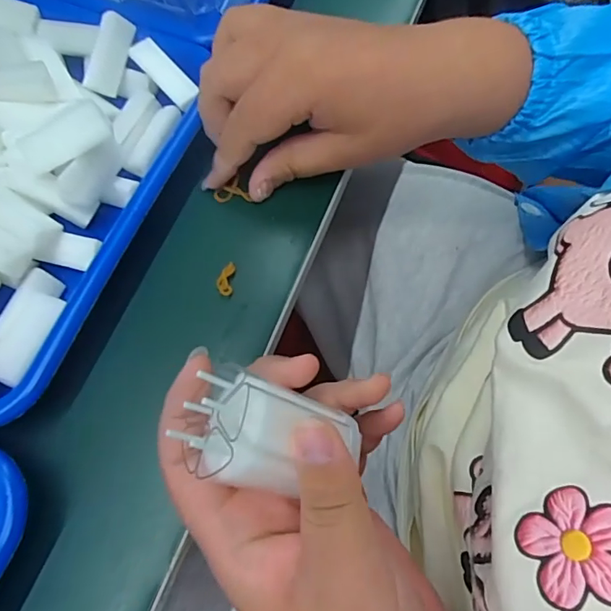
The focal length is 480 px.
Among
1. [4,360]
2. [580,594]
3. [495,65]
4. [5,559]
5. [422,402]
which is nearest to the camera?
[580,594]

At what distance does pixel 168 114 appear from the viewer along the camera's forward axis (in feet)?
0.940

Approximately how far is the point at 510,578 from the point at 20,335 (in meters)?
0.228

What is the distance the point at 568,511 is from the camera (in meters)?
0.158

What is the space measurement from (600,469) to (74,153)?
267 millimetres

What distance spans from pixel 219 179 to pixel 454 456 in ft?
0.679

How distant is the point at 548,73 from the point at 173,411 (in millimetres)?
263

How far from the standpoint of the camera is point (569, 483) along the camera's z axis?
0.539 ft

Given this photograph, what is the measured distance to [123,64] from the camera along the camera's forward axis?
0.974 feet

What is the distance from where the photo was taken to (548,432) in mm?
178

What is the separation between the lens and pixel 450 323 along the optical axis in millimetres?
386

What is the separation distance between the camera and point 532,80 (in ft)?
0.864

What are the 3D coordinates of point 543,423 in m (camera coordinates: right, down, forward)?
(0.090, 0.045, 0.181)

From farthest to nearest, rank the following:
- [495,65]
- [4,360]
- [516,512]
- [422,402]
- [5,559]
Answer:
[422,402]
[495,65]
[4,360]
[5,559]
[516,512]

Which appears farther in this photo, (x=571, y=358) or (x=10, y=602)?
(x=10, y=602)

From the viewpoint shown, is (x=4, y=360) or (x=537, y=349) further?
(x=4, y=360)

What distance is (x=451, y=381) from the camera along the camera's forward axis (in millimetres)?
303

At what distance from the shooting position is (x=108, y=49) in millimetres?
293

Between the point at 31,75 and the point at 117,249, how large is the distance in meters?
0.112

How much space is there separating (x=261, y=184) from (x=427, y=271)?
0.193 m

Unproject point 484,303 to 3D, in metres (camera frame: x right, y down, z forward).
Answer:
(0.131, -0.002, 0.350)

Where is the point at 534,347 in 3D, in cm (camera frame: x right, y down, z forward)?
(9.3, 1.7, 19.5)

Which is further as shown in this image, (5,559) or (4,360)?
(4,360)
